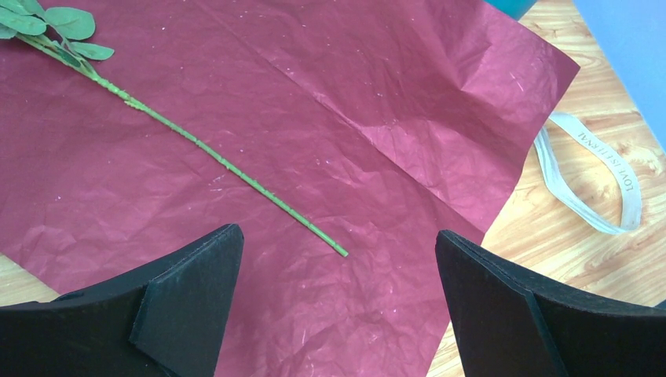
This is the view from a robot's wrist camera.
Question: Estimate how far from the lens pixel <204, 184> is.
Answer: Around 11.4 in.

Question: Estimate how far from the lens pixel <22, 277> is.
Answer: Around 9.1 in.

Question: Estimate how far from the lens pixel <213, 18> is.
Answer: Around 13.8 in.

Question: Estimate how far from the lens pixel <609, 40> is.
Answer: Around 25.4 in.

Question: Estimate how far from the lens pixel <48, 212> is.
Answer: Around 9.5 in.

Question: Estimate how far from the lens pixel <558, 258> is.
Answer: Around 15.6 in.

